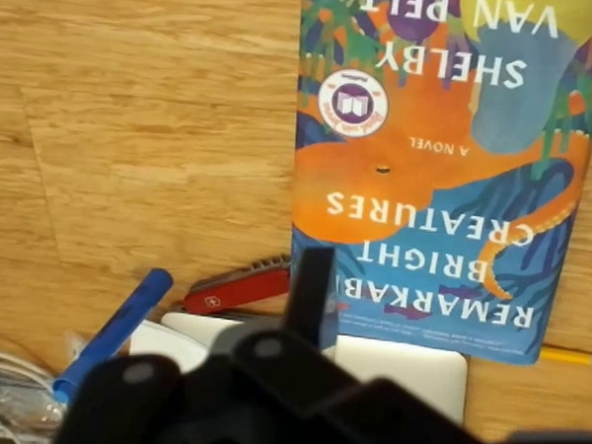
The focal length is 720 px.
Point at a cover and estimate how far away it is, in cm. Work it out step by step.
Pixel: (458, 47)
Edge pixels: (297, 127), (586, 169)
Apparent size = √((586 - 297)² + (169 - 127)²) = 292 px
Real size ≈ 15.9 cm
Distance = focal length × real size / apparent size = 720 × 15.9 / 292 = 39.2 cm
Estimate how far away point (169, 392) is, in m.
0.104
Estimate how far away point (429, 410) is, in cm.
9.2
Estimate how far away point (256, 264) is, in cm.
49.1
